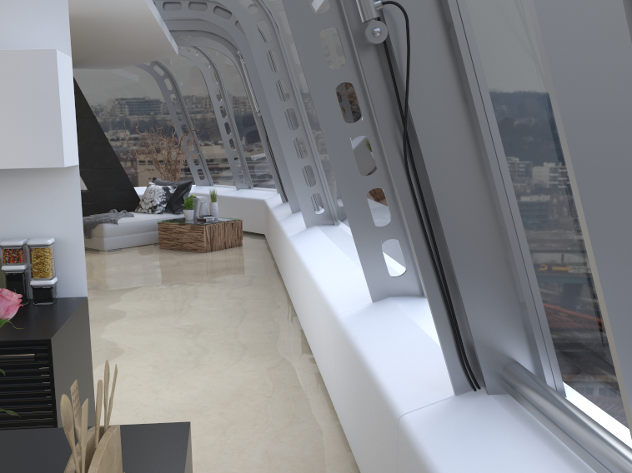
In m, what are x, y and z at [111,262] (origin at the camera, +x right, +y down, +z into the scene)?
(-2.78, 0.36, 9.91)

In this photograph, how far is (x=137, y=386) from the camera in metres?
4.87

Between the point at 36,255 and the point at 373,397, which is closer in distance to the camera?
the point at 373,397

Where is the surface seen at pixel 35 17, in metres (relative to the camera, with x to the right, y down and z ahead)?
(-1.33, -1.04, 3.50)

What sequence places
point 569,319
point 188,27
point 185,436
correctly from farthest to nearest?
point 188,27 → point 569,319 → point 185,436

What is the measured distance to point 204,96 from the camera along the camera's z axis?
13334 millimetres

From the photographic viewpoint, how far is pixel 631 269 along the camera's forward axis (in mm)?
1221

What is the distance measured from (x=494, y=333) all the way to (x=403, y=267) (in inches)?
83.9

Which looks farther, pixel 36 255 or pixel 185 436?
pixel 36 255

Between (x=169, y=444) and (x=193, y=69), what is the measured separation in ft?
39.4

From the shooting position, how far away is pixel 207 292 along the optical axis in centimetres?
789

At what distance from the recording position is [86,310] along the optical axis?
143 inches

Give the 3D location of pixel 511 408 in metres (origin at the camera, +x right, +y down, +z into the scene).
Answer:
(0.64, 0.57, 2.46)

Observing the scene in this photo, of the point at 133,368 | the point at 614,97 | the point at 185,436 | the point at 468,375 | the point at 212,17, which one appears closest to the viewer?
the point at 614,97

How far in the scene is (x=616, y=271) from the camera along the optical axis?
1.22 metres

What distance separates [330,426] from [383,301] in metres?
0.78

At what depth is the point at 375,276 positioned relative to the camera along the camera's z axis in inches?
163

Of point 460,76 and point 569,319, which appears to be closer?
point 569,319

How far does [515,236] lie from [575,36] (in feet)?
4.49

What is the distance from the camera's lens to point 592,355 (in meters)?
2.16

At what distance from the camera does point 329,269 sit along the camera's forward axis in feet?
17.7

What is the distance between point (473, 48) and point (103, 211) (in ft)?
37.4

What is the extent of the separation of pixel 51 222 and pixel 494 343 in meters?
2.25
